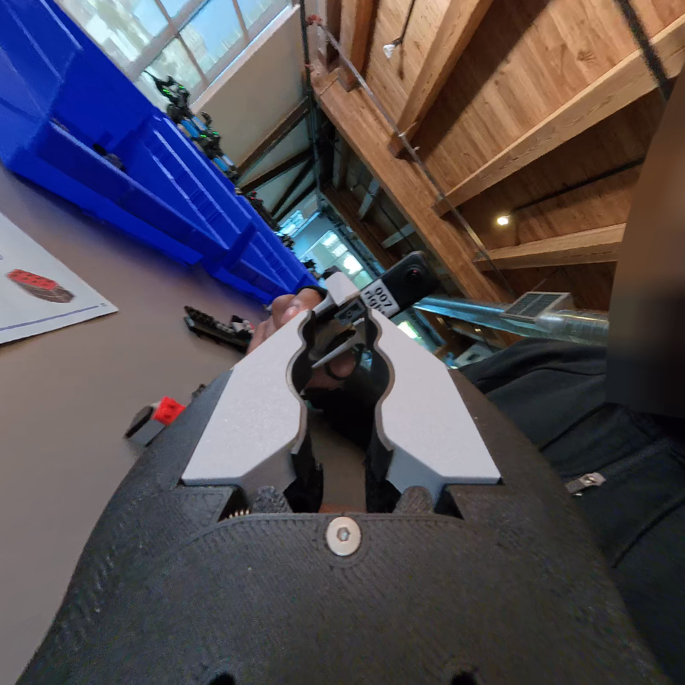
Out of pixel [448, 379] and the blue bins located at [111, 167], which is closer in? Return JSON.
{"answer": "pixel [448, 379]"}
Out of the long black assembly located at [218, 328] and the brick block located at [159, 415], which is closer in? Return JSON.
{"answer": "brick block"}
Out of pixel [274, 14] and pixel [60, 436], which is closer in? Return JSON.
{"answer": "pixel [60, 436]"}
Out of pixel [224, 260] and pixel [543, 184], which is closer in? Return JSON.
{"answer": "pixel [224, 260]"}
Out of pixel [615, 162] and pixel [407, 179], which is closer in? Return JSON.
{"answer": "pixel [615, 162]"}
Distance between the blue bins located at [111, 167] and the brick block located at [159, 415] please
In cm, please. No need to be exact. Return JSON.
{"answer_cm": 23}
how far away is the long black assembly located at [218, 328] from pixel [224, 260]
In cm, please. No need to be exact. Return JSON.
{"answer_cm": 17}
